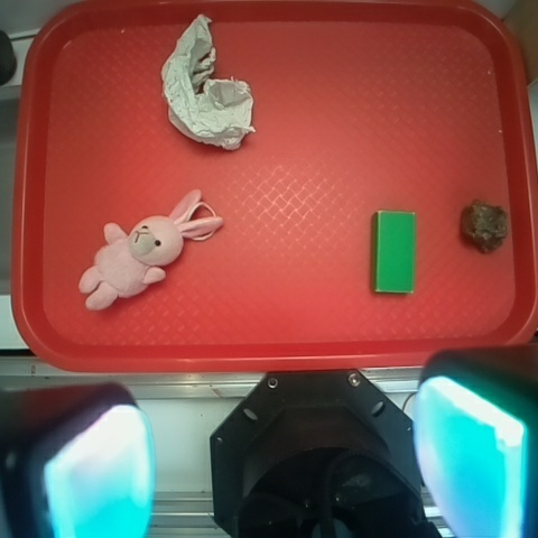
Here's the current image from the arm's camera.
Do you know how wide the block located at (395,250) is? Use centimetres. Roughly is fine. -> Roughly 3 cm
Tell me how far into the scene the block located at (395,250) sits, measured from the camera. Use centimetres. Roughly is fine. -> Roughly 28 cm
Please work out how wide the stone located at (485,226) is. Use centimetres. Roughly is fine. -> Roughly 4 cm
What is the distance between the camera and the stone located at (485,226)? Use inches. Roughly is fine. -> Roughly 11 in
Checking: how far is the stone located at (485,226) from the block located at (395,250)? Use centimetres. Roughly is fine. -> Roughly 7 cm
